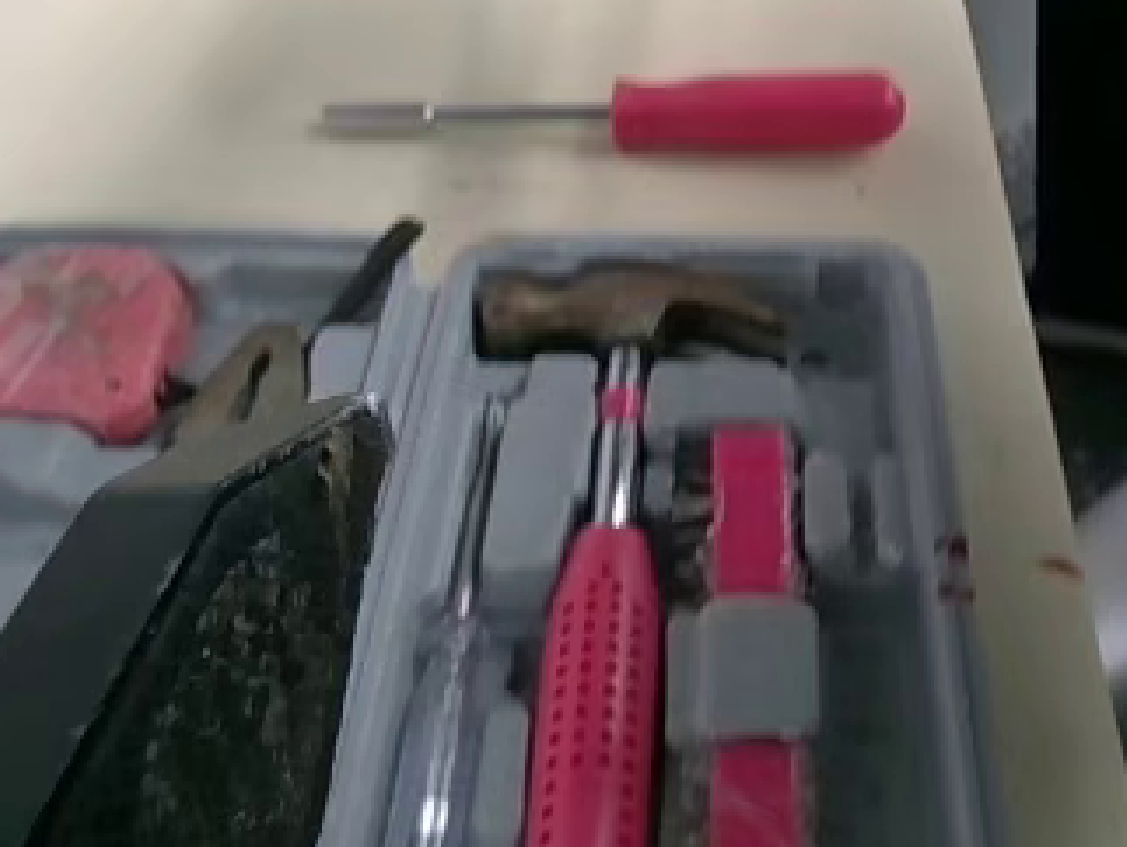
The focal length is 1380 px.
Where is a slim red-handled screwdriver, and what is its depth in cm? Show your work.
Position in the image: (810, 106)
Endpoints: (323, 128), (904, 108)
Size in the image = sqrt((904 - 323)^2 + (128 - 108)^2) = 581 px
True size ≈ 16.9 cm
Depth = focal length * true size / size in the image = 1380 * 16.9 / 581 = 40.1 cm
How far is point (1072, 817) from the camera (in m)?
0.248
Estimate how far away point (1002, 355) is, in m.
0.338
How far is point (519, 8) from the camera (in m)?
0.454
